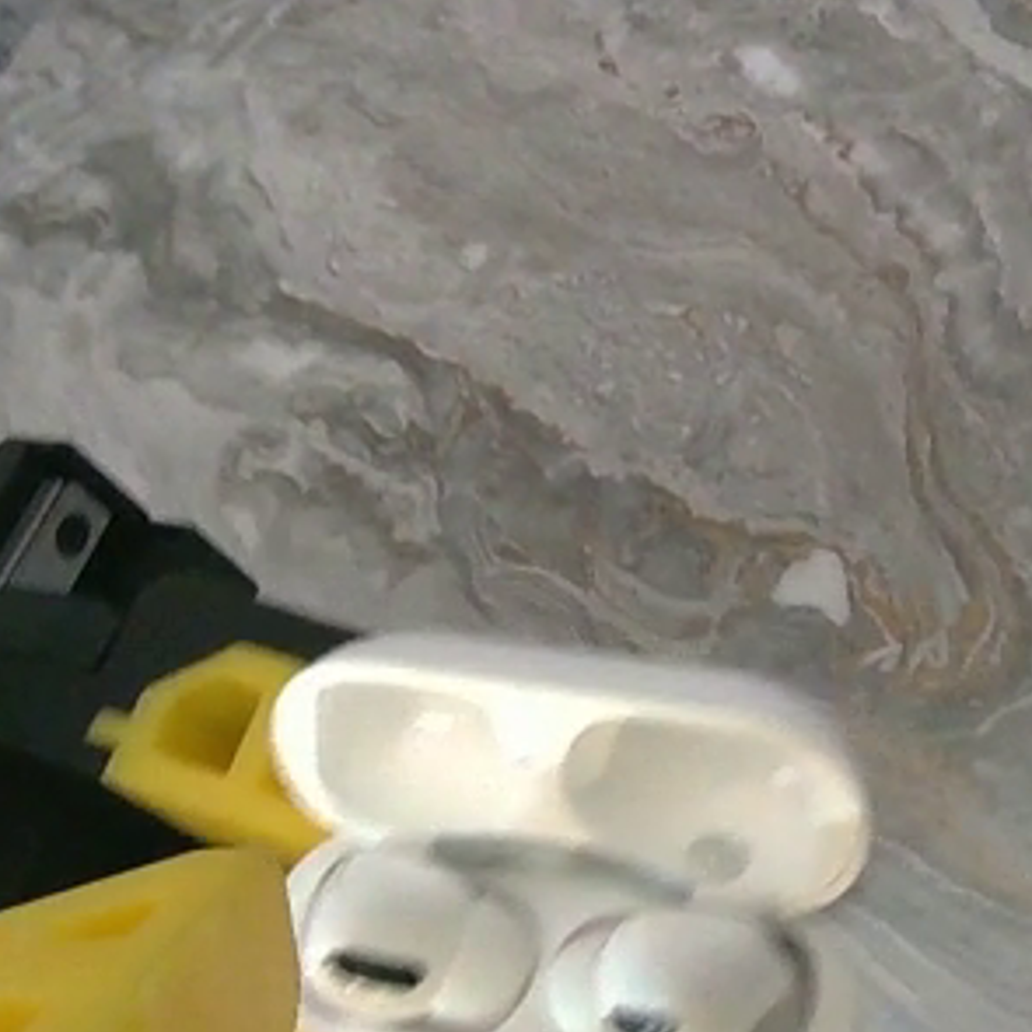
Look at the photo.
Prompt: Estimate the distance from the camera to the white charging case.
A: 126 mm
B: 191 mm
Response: A

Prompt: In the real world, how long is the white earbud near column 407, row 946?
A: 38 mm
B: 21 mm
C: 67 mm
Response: B

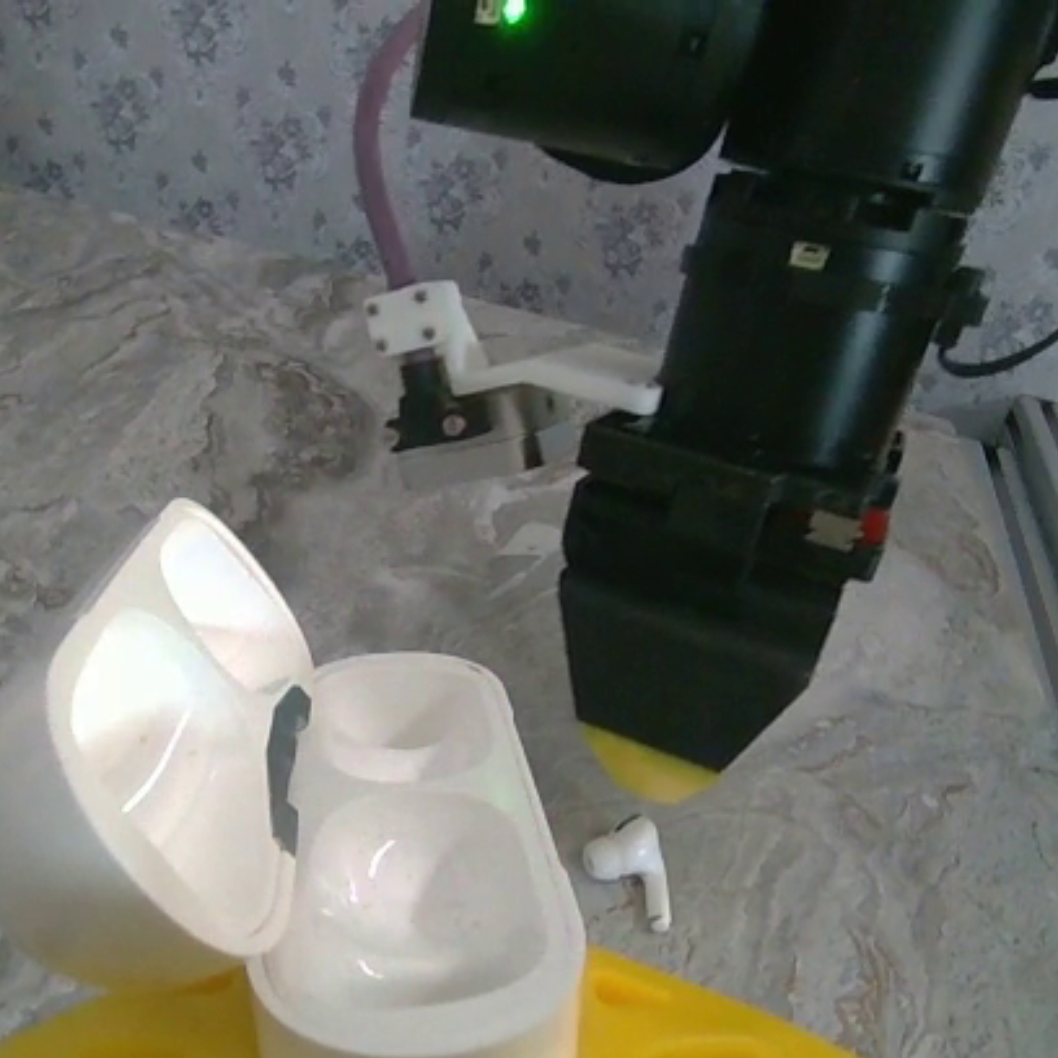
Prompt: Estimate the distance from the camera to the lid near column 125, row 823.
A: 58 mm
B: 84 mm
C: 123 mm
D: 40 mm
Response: A

